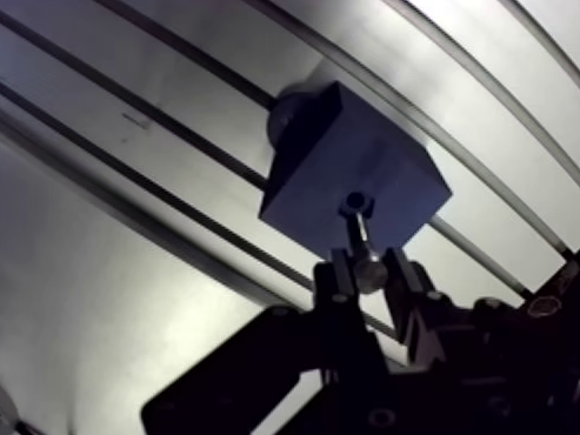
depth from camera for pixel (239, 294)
0.341 m.
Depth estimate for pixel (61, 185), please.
0.302 m.
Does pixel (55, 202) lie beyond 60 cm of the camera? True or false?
False.
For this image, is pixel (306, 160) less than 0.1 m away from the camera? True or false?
False.
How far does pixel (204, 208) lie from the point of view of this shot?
0.320 m.
